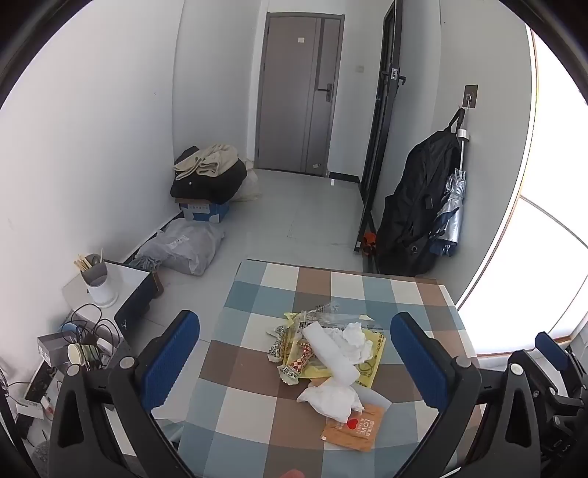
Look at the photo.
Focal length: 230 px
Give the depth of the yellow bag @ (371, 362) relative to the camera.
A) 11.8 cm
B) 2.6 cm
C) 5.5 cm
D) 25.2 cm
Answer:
D
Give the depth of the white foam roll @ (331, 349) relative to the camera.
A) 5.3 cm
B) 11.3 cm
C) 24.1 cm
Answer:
C
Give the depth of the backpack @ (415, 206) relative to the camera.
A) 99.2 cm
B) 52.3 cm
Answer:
B
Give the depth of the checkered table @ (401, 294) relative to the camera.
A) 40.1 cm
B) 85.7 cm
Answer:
A
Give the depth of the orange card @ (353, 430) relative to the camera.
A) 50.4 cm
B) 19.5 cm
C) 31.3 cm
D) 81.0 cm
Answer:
B
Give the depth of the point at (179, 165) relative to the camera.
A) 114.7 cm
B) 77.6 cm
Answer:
A
